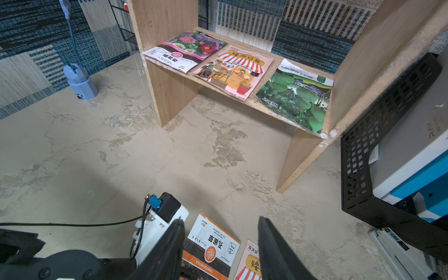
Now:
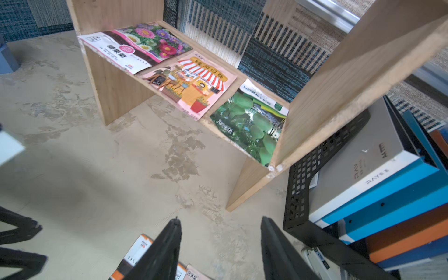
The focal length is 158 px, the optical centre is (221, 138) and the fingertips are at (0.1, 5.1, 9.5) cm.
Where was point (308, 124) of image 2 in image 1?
[360, 82]
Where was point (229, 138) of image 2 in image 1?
[276, 112]
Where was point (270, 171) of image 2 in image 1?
[322, 139]
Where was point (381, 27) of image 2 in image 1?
out of view
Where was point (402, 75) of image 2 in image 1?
out of view
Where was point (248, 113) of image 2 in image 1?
[291, 88]
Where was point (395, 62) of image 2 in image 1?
out of view
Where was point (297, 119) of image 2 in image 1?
[345, 83]
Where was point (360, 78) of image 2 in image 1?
[418, 14]
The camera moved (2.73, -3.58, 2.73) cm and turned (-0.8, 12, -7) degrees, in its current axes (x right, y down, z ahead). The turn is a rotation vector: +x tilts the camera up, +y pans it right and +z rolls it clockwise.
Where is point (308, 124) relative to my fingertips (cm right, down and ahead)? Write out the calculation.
Same point in image 1: (360, 82)
Lens distortion: small, but non-square pixels can throw off triangulation
Depth by eye ≈ 22.4 cm
Right of the camera = (x − centre x) × depth / focal length = (308 − 221) × 22.4 / 158 = 12.3 cm
Down from the camera = (y − centre y) × depth / focal length = (124 − 138) × 22.4 / 158 = -2.0 cm
From the fingertips = (right, down, depth) − fingertips = (12.3, -2.0, 22.4) − (0.1, 5.1, 9.5) = (12.2, -7.1, 12.9) cm
Would closing now pinch that exact spot? no
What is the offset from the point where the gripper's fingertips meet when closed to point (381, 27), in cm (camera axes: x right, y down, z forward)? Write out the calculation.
Same point in image 1: out of view, so can't triangulate
Depth by eye ≈ 18.0 cm
Right of the camera ≈ 18.4 cm
Down from the camera ≈ -11.9 cm
From the fingertips = (right, down, depth) − fingertips = (18.4, -11.9, 18.0) − (0.1, 5.1, 9.5) = (18.3, -17.0, 8.5) cm
Would closing now pinch that exact spot? no
